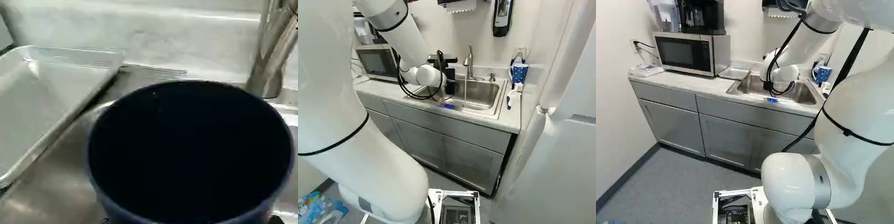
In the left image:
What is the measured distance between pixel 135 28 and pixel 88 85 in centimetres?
13.2

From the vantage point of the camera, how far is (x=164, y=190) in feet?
0.49

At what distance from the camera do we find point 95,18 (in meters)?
0.48

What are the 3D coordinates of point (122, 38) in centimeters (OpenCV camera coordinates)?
(-4.6, -13.0, 48.3)

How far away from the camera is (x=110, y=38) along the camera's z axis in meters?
0.49

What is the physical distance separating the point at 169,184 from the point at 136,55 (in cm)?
37.1

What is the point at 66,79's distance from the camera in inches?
18.09

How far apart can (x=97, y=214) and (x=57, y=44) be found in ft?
1.13

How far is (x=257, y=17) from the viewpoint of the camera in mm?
391

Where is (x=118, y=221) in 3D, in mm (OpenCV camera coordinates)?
(-10, 37, 75)

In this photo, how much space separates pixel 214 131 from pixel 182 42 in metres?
0.34

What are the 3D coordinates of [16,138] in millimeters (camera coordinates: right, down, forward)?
(-173, 38, 337)

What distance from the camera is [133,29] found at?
46.8 cm

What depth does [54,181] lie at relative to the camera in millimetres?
307

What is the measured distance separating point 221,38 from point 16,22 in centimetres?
40.0

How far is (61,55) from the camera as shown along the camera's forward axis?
51.2 cm

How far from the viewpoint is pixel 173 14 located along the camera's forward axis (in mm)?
434

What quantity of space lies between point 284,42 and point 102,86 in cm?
27.3

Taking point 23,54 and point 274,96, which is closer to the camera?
point 274,96
